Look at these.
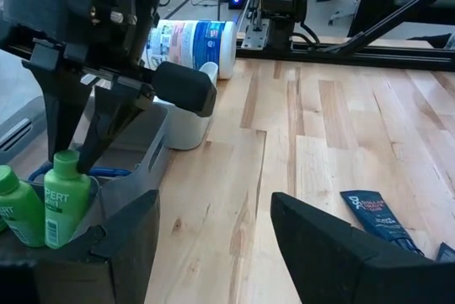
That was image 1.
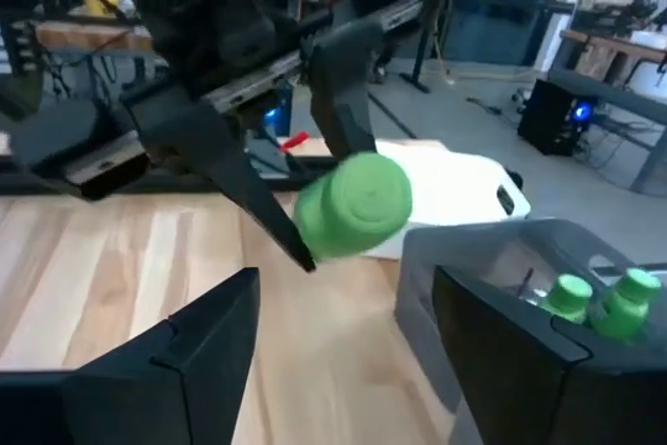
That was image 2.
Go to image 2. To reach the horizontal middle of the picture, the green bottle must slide left.
